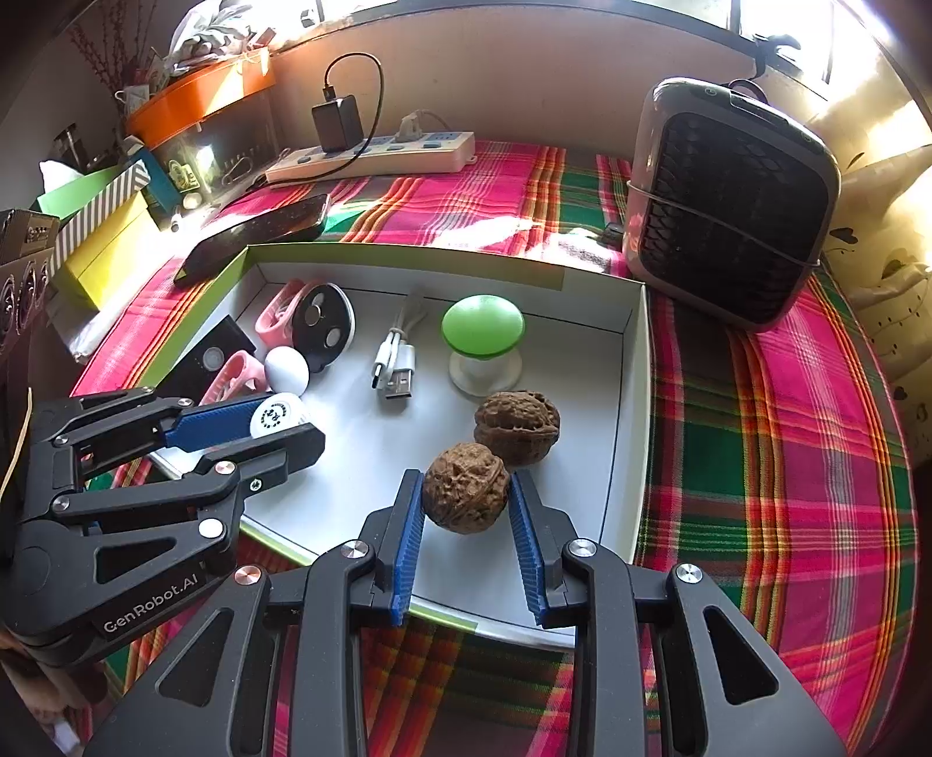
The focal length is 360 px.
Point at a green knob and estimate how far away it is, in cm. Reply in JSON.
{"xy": [480, 326], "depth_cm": 13.7}
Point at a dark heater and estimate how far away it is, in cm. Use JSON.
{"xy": [733, 195], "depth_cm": 11.6}
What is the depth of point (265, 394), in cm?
14.5
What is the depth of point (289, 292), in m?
0.189
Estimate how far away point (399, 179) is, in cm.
30.0
